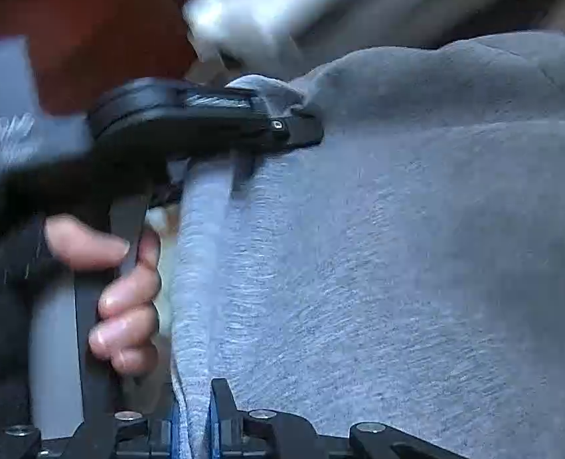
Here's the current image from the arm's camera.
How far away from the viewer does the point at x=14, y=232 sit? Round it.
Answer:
Roughly 19 cm.
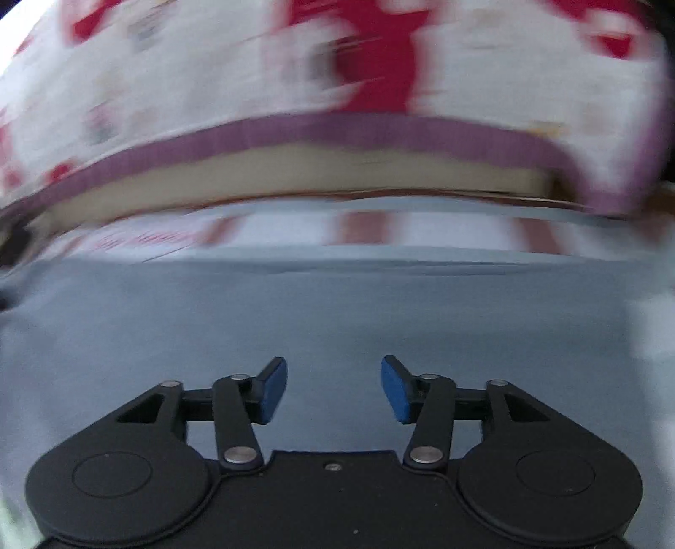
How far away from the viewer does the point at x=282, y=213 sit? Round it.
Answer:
Roughly 39 cm.
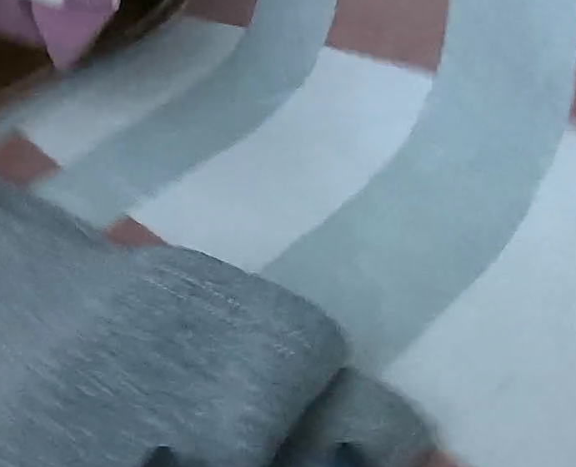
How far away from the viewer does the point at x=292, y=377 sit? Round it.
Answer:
Roughly 15 cm.
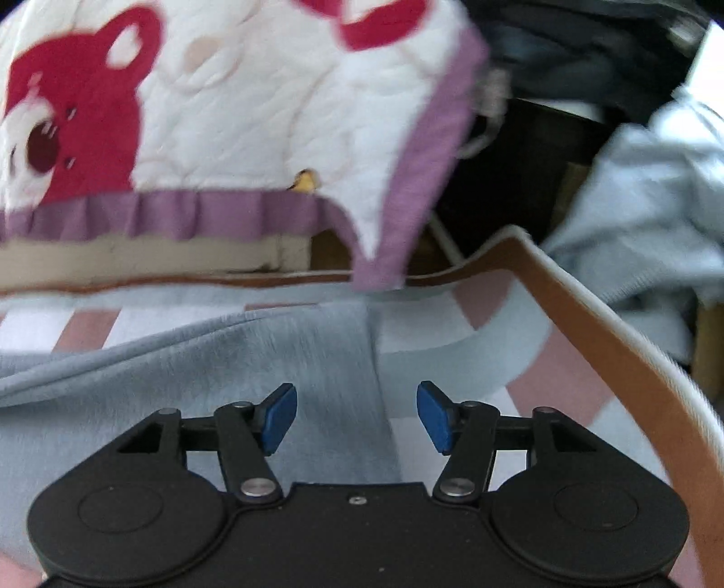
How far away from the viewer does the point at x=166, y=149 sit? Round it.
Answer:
Roughly 23 cm.
